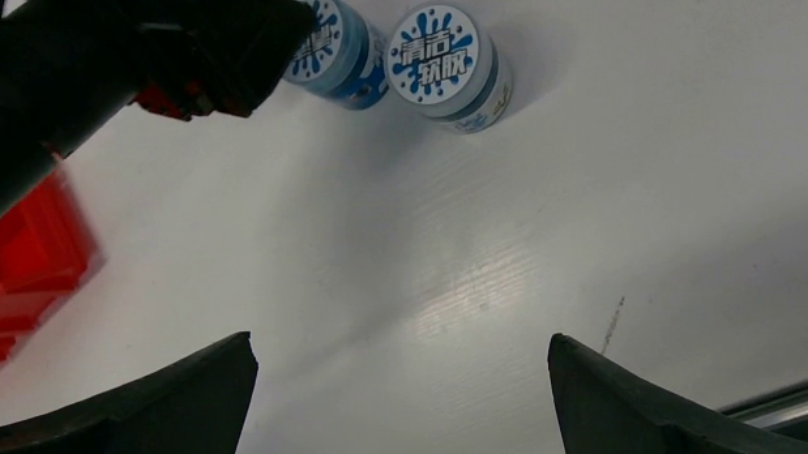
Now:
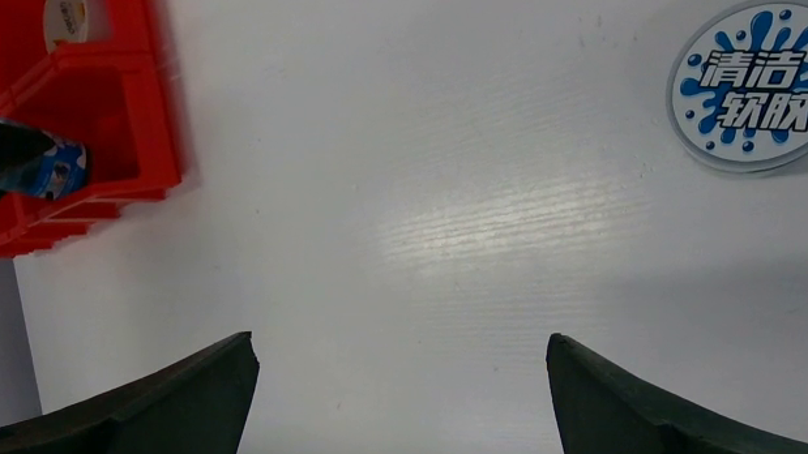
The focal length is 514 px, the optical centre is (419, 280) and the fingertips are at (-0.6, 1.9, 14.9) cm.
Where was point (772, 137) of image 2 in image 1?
[450, 82]
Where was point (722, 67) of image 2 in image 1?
[410, 50]
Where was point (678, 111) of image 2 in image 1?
[396, 85]
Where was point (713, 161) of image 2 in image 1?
[424, 108]
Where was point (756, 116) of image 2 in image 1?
[438, 73]
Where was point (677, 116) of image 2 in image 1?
[396, 88]
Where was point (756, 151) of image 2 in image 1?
[445, 93]
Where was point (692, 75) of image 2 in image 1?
[396, 61]
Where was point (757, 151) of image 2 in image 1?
[446, 93]
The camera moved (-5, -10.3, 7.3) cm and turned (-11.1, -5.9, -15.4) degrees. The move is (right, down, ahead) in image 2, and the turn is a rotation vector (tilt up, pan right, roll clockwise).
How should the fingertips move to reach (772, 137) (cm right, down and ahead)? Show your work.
Match in image 1: (450, 82)
Lens distortion: small
Corrected for the turn = (450, 82) rotated by (11.1, 5.9, 15.4) degrees = (581, -22)
Parallax in x = 581 - 772 = -191 px
Pixels from centre = 581 - 419 = 162 px
Depth = (focal length * move right - pixels from centre * move ahead) / parallax = (514 * (-5) - 162 * 7.3) / (-191) = (-2570 - 1182.6) / (-191) = -3752.6 / (-191) = 19.6 cm
Right of the camera = (x - centre x) * depth / focal length = (772 - 419) * 19.6 / 514 = 13.5 cm
Down from the camera = (y - centre y) * depth / focal length = (137 - 280) * 19.6 / 514 = -5.5 cm
From the fingertips = (right, down, depth) - fingertips = (13.5, -5.5, 19.6) - (-0.6, 1.9, 14.9) = (14.1, -7.4, 4.7) cm
Would the fingertips close on that exact spot? no
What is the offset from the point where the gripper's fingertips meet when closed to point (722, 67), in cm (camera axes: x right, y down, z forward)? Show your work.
Match in image 1: (410, 50)
Lens distortion: small
Corrected for the turn = (410, 50) rotated by (11.1, 5.9, 15.4) degrees = (549, -70)
Parallax in x = 549 - 722 = -173 px
Pixels from centre = 549 - 419 = 130 px
Depth = (focal length * move right - pixels from centre * move ahead) / parallax = (514 * (-5) - 130 * 7.3) / (-173) = (-2570 - 949) / (-173) = -3519 / (-173) = 20.3 cm
Right of the camera ~ 12.1 cm
Down from the camera ~ -8.6 cm
From the fingertips = (right, down, depth) - fingertips = (12.1, -8.6, 20.3) - (-0.6, 1.9, 14.9) = (12.7, -10.5, 5.4) cm
Would the fingertips close on that exact spot? no
